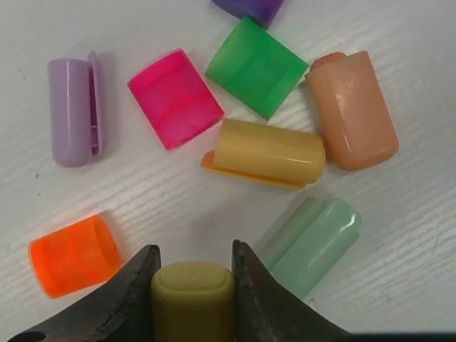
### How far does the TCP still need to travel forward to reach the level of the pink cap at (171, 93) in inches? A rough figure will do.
In the gripper's forward direction, the gap from the tips to the pink cap at (171, 93) measures 2 in.

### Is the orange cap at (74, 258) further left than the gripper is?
Yes.

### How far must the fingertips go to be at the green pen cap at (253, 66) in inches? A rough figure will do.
Distance from the fingertips to the green pen cap at (253, 66): 3 in.

